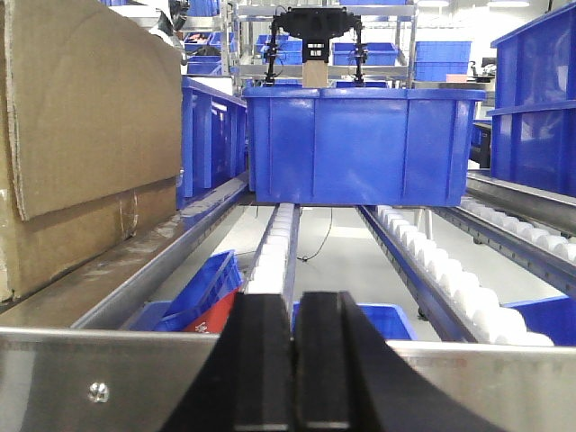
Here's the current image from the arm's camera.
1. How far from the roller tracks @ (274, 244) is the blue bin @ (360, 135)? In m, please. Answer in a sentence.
The blue bin @ (360, 135) and the roller tracks @ (274, 244) sit about 0.296 m from each other.
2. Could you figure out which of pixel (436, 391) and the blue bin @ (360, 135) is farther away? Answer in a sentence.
Out of pixel (436, 391) and the blue bin @ (360, 135), the one further from the camera is the blue bin @ (360, 135).
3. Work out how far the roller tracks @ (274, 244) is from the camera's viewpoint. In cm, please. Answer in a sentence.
The z-distance from the camera to the roller tracks @ (274, 244) is 42.2 cm.
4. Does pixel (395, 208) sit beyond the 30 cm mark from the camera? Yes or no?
Yes
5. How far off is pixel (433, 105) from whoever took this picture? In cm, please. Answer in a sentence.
In this image, the depth of pixel (433, 105) is roughly 63.9 cm.
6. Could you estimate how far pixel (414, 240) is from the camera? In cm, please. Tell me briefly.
The z-distance from the camera to pixel (414, 240) is 47.4 cm.
